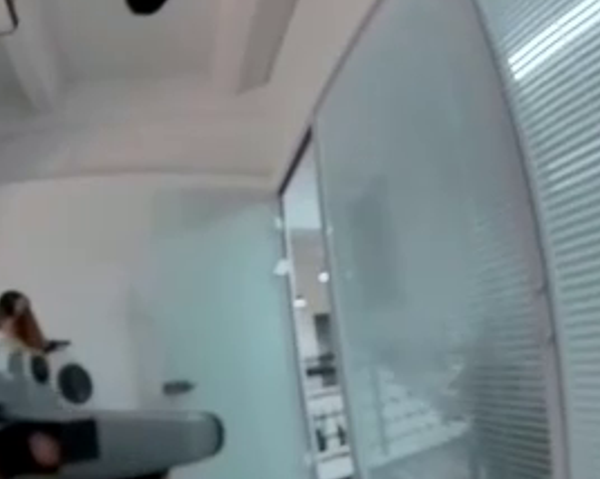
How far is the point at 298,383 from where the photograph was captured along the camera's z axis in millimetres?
2257

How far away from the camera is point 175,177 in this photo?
2.602m

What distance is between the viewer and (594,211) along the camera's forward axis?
0.440 metres

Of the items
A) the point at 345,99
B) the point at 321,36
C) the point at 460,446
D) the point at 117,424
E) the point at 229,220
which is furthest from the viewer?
the point at 229,220

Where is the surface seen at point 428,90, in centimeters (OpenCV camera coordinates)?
(34.6, -44.7, 93.1)

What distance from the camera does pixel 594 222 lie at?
437mm

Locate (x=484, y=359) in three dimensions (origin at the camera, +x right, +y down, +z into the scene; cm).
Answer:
(41.5, 26.3, 65.0)

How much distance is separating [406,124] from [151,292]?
193.9 cm

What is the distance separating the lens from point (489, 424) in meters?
0.605

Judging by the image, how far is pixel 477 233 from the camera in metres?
0.711

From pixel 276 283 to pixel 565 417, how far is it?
2.162 m

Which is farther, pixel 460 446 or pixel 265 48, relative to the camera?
pixel 265 48

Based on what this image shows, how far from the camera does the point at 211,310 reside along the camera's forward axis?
2.318m

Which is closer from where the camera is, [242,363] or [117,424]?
[117,424]

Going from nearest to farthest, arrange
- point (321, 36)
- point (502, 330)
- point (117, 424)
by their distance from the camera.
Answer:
point (117, 424), point (502, 330), point (321, 36)

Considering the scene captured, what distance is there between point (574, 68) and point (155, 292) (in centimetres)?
240.0

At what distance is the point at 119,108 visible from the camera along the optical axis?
9.045 feet

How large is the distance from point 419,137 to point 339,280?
73.9 centimetres

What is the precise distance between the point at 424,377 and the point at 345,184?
34.55 inches

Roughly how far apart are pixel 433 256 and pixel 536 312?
1.208ft

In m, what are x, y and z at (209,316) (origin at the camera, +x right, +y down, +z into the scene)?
(-0.626, 0.499, 2.298)

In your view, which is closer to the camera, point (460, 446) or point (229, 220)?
point (460, 446)

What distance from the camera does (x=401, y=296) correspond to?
1.010 metres
